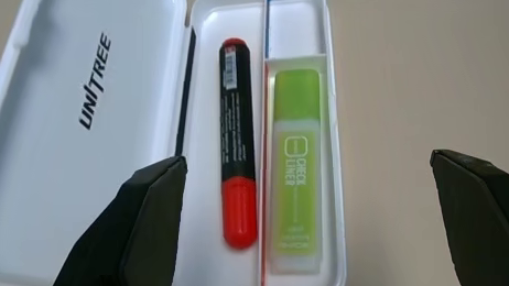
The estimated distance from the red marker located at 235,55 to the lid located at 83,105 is 3.6 inches.
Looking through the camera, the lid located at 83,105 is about 7.4 inches away.
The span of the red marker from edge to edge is 0.6 inches.
